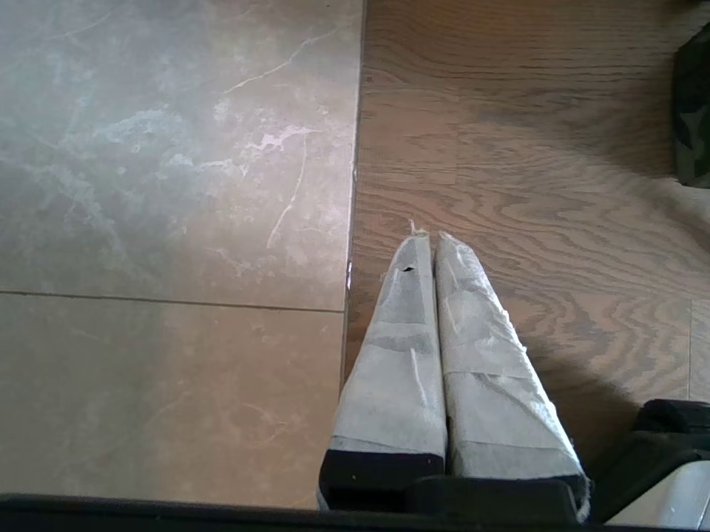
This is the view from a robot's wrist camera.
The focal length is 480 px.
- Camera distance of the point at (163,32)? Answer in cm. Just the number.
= 64.0
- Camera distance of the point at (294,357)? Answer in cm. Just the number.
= 59.7
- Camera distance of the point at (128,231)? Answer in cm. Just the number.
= 62.0
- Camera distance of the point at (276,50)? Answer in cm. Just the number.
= 63.0
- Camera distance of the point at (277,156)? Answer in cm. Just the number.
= 61.8
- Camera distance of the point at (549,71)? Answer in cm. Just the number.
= 60.5
